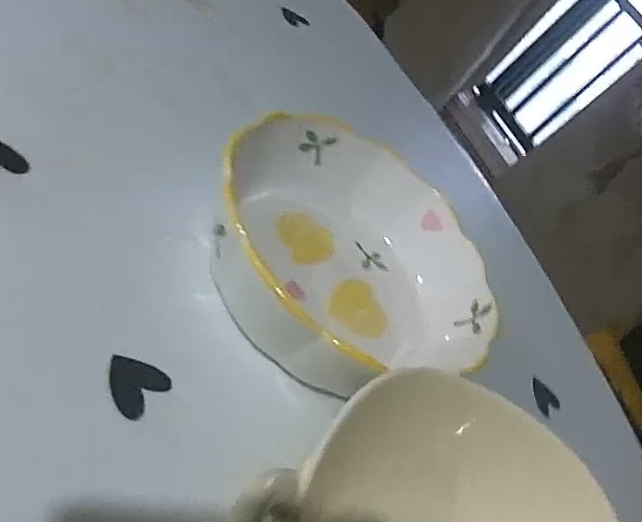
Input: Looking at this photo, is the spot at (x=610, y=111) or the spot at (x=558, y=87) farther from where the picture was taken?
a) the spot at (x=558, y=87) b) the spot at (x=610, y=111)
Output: a
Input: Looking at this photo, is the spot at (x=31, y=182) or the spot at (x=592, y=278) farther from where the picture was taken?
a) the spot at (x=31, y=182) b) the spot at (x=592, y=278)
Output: b
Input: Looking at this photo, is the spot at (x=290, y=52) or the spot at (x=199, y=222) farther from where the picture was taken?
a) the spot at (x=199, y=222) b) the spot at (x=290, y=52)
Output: b
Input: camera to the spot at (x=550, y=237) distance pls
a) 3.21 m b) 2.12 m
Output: b
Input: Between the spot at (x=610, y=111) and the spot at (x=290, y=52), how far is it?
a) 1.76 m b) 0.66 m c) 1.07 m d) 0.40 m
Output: a
